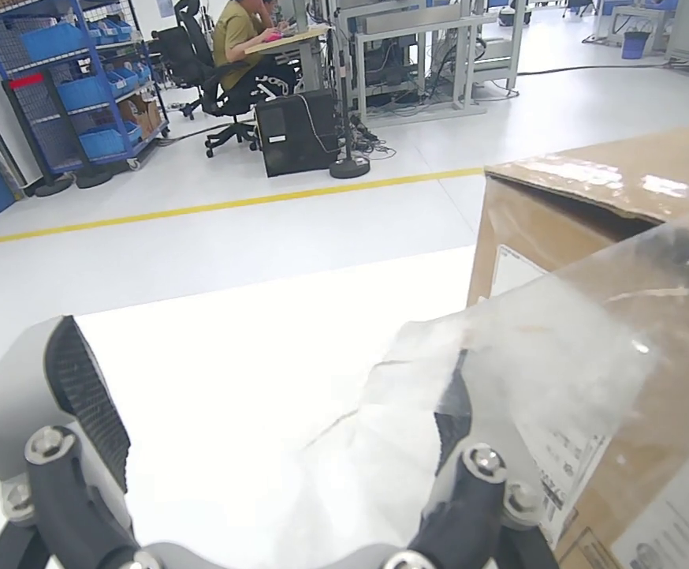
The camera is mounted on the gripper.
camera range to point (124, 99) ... 316 cm
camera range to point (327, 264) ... 167 cm
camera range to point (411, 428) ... 26 cm
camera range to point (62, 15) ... 283 cm
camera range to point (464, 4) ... 312 cm
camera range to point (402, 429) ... 26 cm
